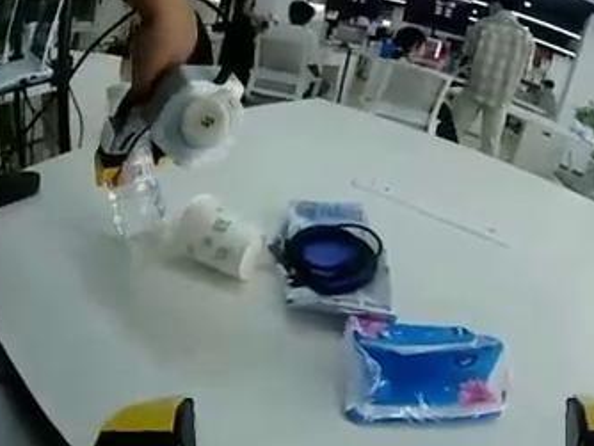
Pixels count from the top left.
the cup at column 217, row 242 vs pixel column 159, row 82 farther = The cup at column 217, row 242
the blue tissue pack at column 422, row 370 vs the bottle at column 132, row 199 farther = The bottle
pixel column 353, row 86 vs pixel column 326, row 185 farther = Pixel column 353, row 86
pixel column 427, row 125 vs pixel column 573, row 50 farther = Pixel column 573, row 50
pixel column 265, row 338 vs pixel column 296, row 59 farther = Pixel column 296, row 59
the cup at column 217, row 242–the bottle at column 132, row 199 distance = 11.1 cm
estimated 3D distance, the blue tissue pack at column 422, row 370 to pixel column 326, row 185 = 40.8 cm
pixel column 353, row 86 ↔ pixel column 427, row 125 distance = 198.6 cm
